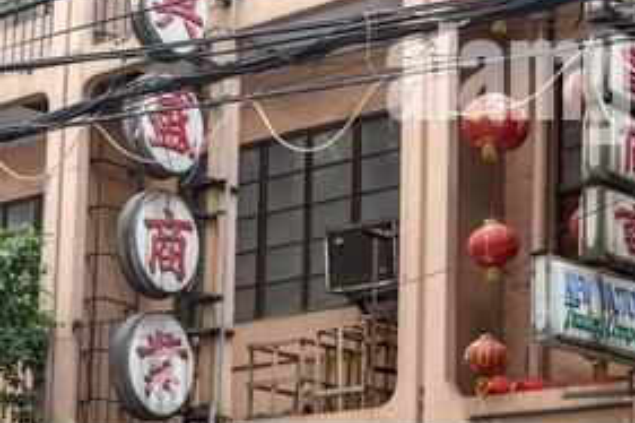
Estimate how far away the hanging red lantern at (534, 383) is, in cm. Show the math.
Edges: (513, 387), (551, 384)
True size ~ 34.0 cm
Size in the image = sqrt((551 - 513)**2 + (387 - 384)**2) = 38 px
Focal length ~ 1960 px
Distance = focal length * true size / size in the image = 1960 * 34.0 / 38 = 1753.7 cm
